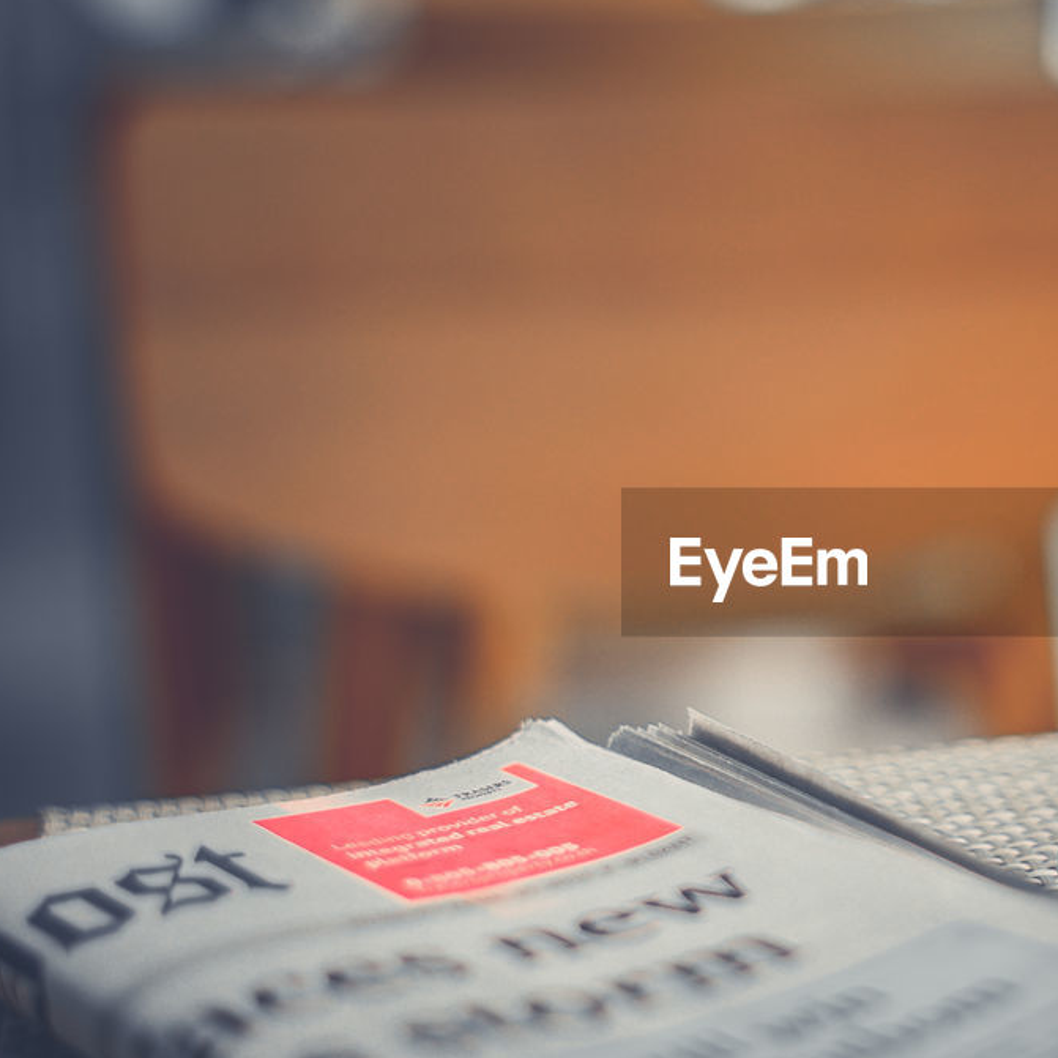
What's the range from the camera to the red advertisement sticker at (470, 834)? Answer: 47.9 centimetres
